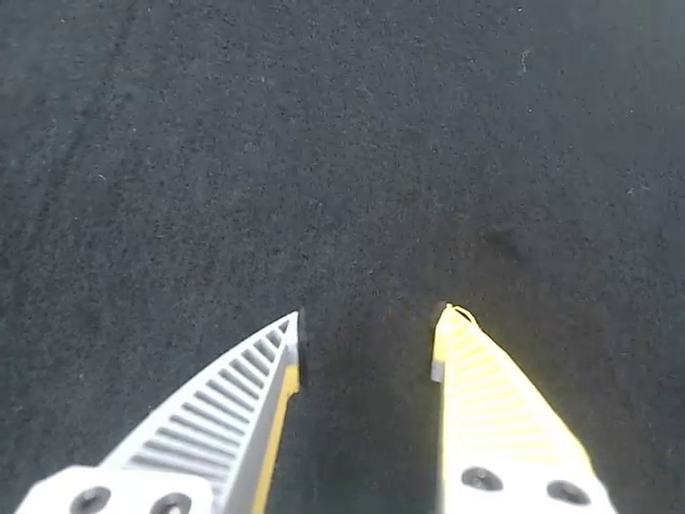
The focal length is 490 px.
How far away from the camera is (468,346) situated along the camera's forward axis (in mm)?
121

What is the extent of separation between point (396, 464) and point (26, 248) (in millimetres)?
141

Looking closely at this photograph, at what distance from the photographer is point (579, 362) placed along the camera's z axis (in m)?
0.186

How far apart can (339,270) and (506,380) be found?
0.084 meters

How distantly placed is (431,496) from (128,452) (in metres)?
0.112

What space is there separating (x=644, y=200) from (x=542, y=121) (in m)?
0.056

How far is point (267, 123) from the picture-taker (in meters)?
0.193

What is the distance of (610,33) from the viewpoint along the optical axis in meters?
0.244

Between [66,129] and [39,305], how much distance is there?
2.56 inches

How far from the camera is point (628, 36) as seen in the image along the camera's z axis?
0.806ft

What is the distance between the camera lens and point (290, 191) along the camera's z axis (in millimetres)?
186

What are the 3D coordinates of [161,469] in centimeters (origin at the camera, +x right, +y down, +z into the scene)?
(-2.8, 3.6, 8.0)

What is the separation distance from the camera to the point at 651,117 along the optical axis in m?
0.230

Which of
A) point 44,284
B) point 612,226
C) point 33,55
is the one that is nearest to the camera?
point 44,284

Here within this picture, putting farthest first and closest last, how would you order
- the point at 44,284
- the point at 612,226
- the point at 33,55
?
the point at 612,226
the point at 33,55
the point at 44,284

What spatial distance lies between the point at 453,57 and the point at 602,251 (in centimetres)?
10.6

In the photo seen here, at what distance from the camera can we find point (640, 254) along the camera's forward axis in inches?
8.08

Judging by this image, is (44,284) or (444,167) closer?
(44,284)

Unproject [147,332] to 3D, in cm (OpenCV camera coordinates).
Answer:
(-6.0, 2.7, 16.0)

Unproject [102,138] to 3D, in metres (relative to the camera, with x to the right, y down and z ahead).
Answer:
(-0.084, -0.041, 0.179)

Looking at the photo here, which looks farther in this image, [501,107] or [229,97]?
[501,107]

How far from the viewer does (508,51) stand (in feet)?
0.748
